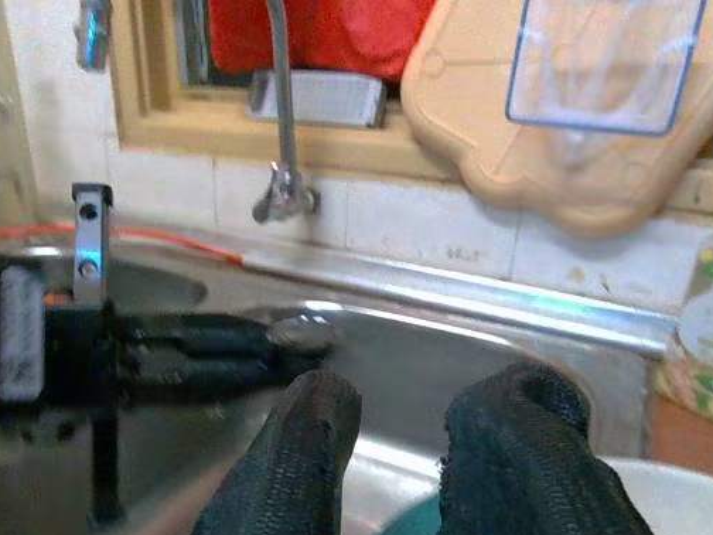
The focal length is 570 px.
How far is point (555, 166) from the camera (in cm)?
48.5
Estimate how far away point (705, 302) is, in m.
0.38
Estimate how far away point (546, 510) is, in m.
0.06
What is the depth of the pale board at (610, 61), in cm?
40.3
